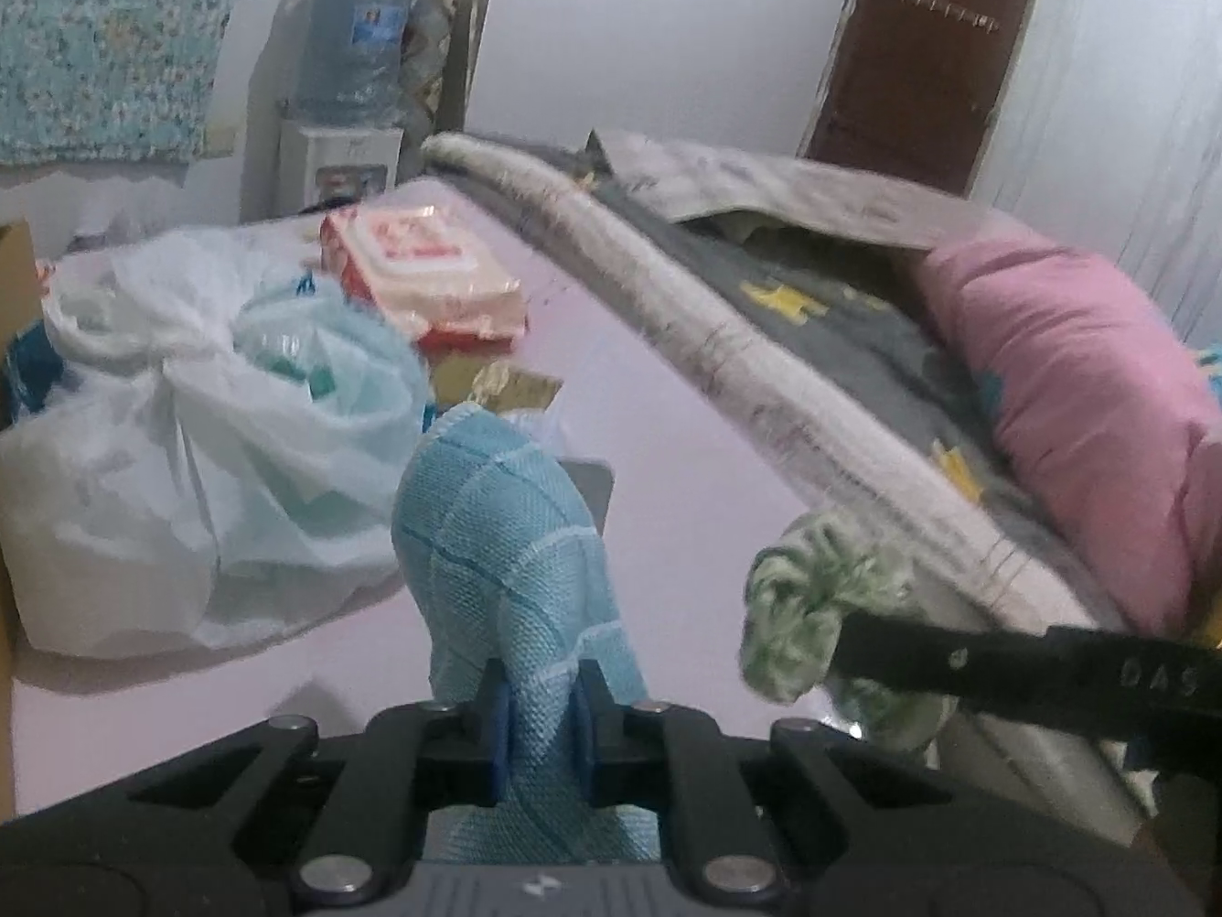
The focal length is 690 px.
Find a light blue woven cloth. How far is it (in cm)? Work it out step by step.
Location: (498, 545)
Opposite edges: (433, 645), (621, 624)
Apparent size = √((621 − 433)² + (645 − 624)²) = 189 px
Physical size ≈ 4.2 cm
Distance = focal length × physical size / apparent size = 690 × 4.2 / 189 = 15.3 cm
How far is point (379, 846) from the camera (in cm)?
6.5
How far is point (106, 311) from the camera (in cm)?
23.6
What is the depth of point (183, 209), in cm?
157.7
